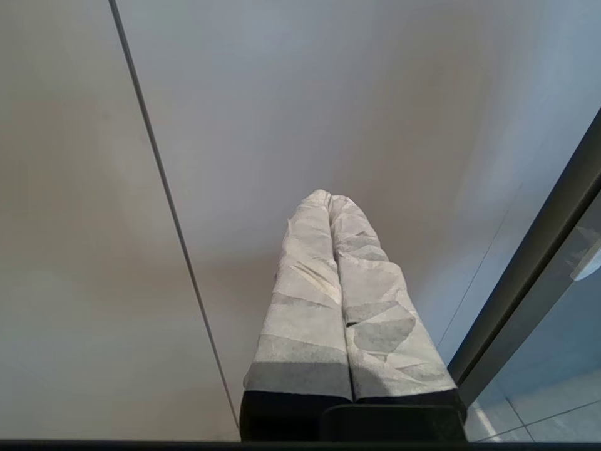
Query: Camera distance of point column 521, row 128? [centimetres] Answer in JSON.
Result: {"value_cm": 50.5}
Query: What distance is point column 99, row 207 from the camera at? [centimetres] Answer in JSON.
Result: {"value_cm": 39.6}
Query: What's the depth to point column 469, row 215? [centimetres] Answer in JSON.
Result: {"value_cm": 59.5}
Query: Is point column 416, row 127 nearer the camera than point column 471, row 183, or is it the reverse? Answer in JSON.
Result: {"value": "point column 416, row 127"}
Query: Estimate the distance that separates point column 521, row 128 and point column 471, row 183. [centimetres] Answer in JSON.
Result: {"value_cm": 8.7}
